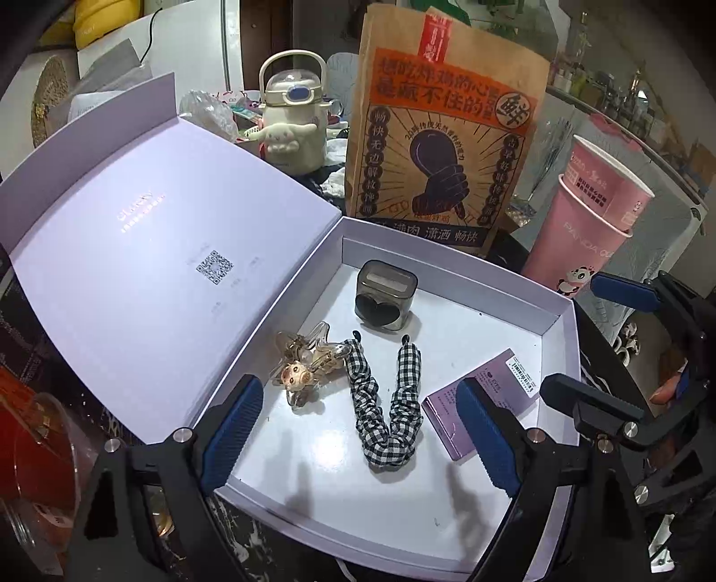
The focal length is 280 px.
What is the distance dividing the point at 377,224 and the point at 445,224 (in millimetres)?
64

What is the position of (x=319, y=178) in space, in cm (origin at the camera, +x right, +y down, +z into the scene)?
(-5.5, -18.3, 37.3)

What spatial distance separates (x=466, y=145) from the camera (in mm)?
182

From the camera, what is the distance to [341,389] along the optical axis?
19.3cm

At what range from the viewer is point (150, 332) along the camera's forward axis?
124 millimetres

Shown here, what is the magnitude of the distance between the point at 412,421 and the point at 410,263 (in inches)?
5.24

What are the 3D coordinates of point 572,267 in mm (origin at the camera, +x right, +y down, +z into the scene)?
(187, -31, 183)

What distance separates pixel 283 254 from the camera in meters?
0.183

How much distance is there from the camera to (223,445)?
0.072 m

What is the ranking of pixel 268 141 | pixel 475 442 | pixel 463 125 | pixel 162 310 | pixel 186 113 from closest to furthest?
pixel 475 442 → pixel 162 310 → pixel 463 125 → pixel 186 113 → pixel 268 141

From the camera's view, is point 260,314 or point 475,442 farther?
point 260,314

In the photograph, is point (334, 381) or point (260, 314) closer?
point (260, 314)

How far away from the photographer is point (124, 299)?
0.398 ft

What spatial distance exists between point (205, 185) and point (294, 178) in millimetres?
219

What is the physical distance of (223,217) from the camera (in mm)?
173

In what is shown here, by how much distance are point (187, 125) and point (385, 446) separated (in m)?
0.324

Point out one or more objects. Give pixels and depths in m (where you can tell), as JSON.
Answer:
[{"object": "red translucent container", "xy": [27, 429]}, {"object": "barcode label", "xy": [523, 375], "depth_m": 0.186}, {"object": "loop handle", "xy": [291, 53]}, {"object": "black-and-white gingham fabric headband", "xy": [407, 412], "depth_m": 0.162}, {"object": "small pig charm", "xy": [304, 362], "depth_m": 0.175}, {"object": "black heart", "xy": [386, 301], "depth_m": 0.200}]

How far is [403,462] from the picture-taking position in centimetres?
14.9
